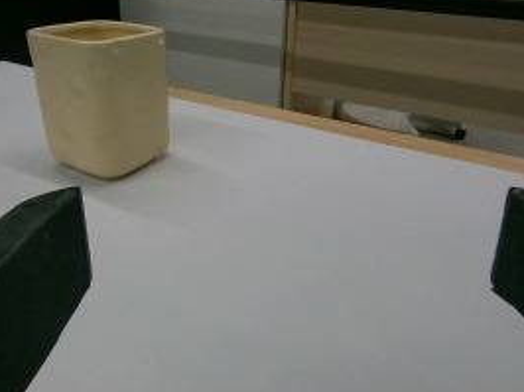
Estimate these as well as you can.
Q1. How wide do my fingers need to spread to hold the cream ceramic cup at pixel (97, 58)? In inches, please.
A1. 3.8 inches

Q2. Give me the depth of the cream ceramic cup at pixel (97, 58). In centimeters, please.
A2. 29.0 centimeters

